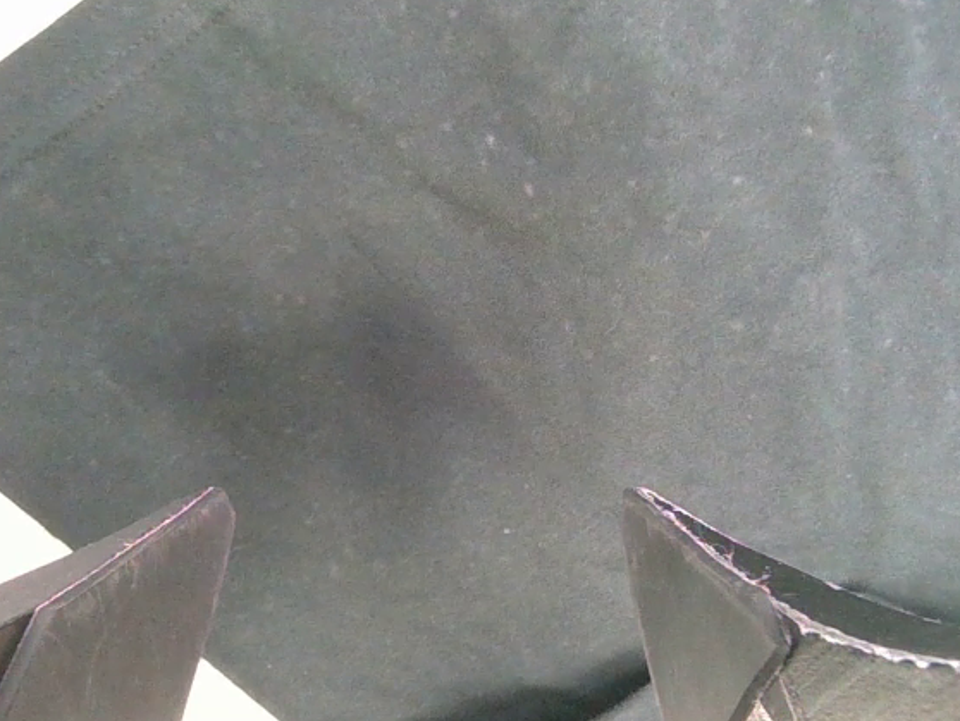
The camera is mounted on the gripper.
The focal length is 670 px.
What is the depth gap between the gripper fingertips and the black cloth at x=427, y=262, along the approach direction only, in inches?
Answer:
about 2.5 in
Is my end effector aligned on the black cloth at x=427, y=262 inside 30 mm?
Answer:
yes
